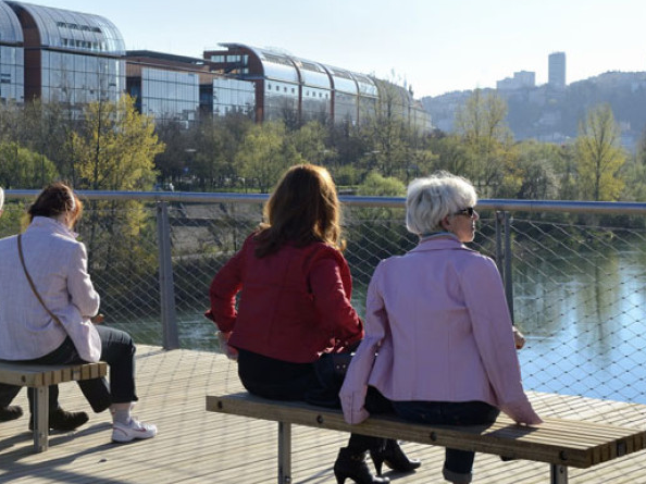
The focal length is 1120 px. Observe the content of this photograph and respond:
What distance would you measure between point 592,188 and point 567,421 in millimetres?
70449

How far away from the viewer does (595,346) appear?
2594 cm

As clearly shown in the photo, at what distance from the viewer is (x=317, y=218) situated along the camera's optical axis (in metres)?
4.39

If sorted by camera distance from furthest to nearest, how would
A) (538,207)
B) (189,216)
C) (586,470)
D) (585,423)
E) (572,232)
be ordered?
(572,232)
(189,216)
(538,207)
(586,470)
(585,423)

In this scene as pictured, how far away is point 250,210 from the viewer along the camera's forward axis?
684 inches

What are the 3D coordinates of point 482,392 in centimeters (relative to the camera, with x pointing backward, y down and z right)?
(-387, 51, 54)

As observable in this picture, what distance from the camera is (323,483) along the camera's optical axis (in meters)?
4.70

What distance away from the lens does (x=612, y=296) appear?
100ft

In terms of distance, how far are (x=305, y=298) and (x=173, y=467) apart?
3.65ft

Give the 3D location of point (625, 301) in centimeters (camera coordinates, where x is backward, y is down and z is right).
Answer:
(-3111, 162, 826)

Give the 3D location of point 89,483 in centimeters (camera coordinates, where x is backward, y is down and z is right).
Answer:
(-469, 101, -98)

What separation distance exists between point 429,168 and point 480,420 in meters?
68.6

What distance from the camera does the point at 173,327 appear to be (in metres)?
8.11

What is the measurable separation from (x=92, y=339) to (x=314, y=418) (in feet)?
5.03

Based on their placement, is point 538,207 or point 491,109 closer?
point 538,207

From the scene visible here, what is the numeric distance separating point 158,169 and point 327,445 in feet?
216

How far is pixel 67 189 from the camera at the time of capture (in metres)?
5.22

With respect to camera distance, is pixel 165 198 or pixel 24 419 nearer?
pixel 24 419

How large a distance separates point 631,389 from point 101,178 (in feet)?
119

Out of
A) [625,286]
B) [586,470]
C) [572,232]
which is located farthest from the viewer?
[572,232]

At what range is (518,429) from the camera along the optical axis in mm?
3799

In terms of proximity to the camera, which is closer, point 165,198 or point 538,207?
point 538,207

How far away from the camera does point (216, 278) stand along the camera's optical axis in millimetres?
4678
